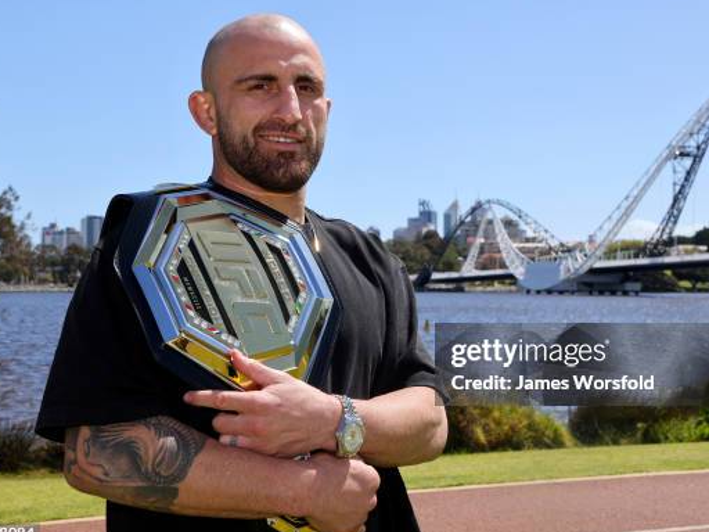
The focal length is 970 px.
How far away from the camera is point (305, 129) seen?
76.1 inches

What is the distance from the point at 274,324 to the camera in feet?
5.53

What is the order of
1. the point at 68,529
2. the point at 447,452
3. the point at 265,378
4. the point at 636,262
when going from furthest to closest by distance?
the point at 636,262
the point at 447,452
the point at 68,529
the point at 265,378

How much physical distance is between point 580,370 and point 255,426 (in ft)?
52.2

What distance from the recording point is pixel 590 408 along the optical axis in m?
16.6

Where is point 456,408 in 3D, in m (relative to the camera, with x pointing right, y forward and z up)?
(1.67, 15.81, -2.33)

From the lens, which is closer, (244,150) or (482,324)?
(244,150)

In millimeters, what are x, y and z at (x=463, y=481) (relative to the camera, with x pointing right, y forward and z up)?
(1241, 11000, -2458)

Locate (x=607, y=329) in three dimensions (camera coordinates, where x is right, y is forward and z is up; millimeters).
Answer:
(4631, 17663, -1155)

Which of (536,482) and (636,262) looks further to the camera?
(636,262)

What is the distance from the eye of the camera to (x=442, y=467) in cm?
1243

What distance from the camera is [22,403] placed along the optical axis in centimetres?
2533

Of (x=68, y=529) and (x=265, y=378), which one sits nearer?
(x=265, y=378)

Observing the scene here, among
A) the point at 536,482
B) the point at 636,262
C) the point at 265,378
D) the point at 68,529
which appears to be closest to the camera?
the point at 265,378

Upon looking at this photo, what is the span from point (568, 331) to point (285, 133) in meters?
15.3

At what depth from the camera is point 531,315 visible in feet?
230

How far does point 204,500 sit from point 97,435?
219 mm

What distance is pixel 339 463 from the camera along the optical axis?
1.74m

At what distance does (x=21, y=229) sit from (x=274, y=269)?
19717 millimetres

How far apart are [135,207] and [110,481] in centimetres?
49

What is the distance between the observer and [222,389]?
164 cm

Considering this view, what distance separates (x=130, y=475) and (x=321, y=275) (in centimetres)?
51

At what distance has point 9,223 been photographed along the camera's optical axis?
2000 centimetres
